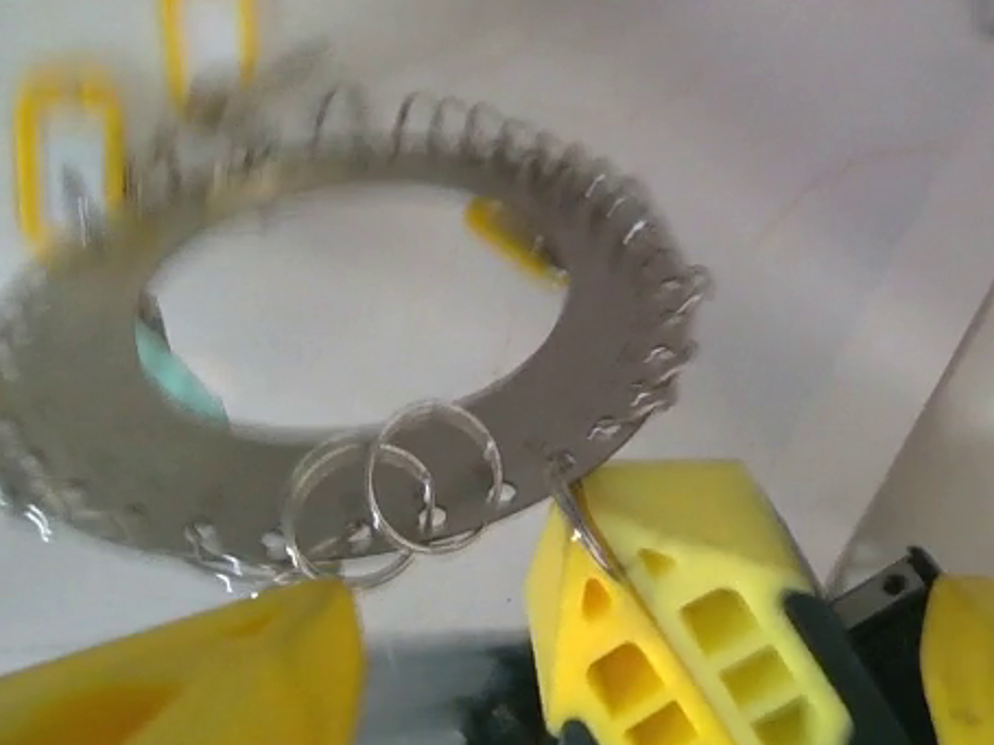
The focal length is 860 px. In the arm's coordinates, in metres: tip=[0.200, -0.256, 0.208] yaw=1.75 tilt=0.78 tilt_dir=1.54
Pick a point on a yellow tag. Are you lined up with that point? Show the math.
Yellow tag: pixel (79, 92)
Spot straight below the gripper: (99, 140)
Error right in the image ≈ 0.000 m
Error up in the image ≈ 0.011 m
Image right, in the arm's axes = (cos(yaw), sin(yaw)) = (cos(1.75), sin(1.75)) = (-0.178, 0.984)
Image up, in the arm's axes = (-sin(yaw), cos(yaw)) = (-0.984, -0.178)
Move = error right · image right + error up · image up = 0.000 · (-0.178, 0.984) + 0.011 · (-0.984, -0.178) = (-0.011, -0.002) m
Target = tip + move = (0.200, -0.256) + (-0.011, -0.002) = (0.189, -0.258) m
Length of the move = √((-0.011)² + (-0.002)²) = 0.011 m
Lined up (within 0.02 m)? 0.011 < 0.02, so yes
